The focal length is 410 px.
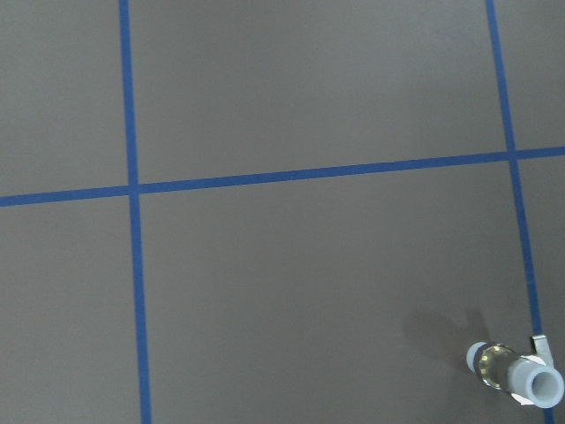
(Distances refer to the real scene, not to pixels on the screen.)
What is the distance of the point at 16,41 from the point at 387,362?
50.3 centimetres

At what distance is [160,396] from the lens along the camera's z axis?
1.310ft

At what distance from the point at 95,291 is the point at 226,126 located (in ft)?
0.691

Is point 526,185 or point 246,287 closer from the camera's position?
point 246,287

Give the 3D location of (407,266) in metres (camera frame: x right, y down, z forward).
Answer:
(0.130, 0.055, 0.426)

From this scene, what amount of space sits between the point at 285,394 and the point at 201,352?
0.306 ft

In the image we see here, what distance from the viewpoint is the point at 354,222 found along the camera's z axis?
42.7cm

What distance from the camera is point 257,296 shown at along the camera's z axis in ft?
1.357

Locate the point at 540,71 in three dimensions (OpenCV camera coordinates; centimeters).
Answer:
(28.9, -16.0, 45.6)

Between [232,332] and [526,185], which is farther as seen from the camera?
[526,185]

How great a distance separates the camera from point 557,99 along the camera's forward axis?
0.454m

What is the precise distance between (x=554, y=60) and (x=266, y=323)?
432 millimetres

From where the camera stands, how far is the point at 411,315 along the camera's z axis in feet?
1.385

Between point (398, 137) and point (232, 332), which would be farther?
point (398, 137)

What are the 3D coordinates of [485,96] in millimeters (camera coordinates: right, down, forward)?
(223, -129, 449)

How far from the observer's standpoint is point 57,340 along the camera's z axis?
39.7cm

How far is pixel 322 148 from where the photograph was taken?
0.431 metres

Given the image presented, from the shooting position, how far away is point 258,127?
1.407 feet

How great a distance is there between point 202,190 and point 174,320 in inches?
5.22

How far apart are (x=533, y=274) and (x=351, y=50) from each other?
0.308 metres

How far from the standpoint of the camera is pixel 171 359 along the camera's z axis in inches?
15.86
